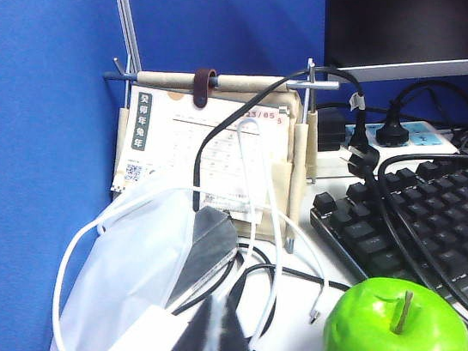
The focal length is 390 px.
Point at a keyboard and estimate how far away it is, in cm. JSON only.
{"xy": [464, 207], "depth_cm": 34.9}
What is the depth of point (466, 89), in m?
0.555
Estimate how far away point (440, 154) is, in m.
0.415
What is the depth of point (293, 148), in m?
0.364
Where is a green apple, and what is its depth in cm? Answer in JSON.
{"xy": [385, 314], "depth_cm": 21.7}
